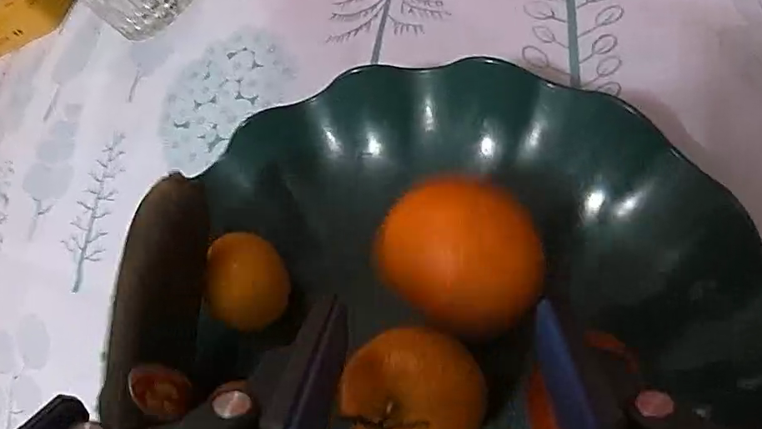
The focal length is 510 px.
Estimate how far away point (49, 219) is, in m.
0.250
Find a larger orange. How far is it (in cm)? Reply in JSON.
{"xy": [459, 249], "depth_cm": 12.3}
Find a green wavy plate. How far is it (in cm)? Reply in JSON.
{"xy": [658, 260], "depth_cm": 13.7}
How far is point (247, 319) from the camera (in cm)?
16.0
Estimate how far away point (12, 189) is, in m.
0.280
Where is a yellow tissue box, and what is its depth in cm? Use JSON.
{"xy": [23, 7], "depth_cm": 32.3}
